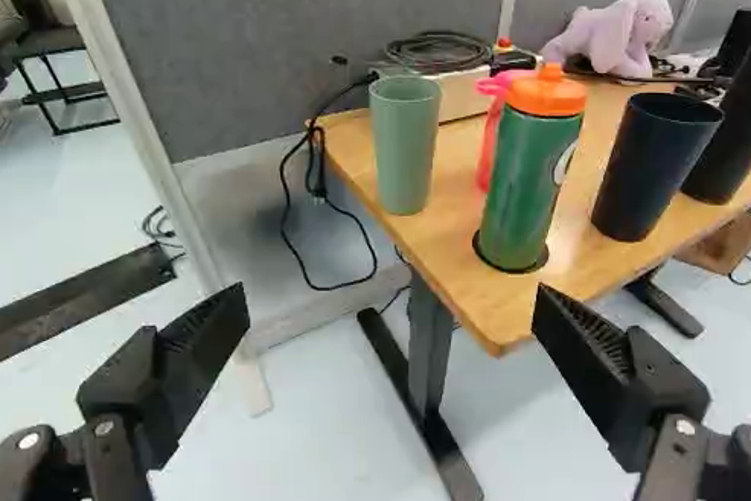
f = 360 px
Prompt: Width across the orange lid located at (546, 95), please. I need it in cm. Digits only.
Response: 6.3

